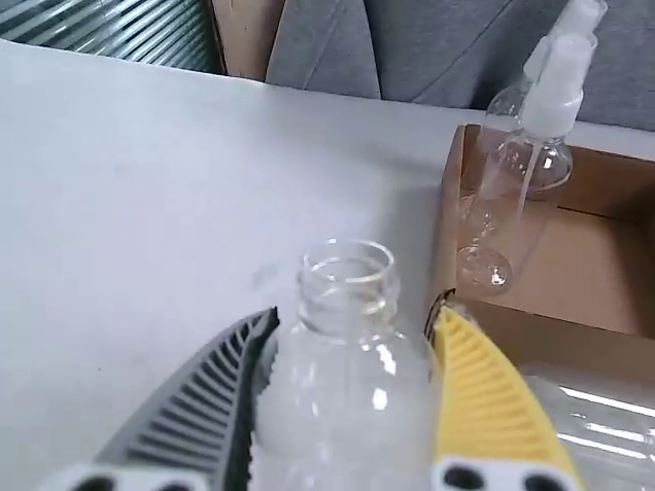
- What's the depth to point 256,91 in cm? Tell me briefly.
- 46.4 cm.
- What's the depth to point 525,125 in cm? Tell me briefly.
- 21.6 cm.
- What's the depth to point 419,279 in cm? Tell me briefly.
- 28.6 cm.
- What's the depth to point 561,327 in cm? Tell me briefly.
- 20.8 cm.
- What's the depth to point 320,142 in cm? Tell me briefly.
- 40.1 cm.
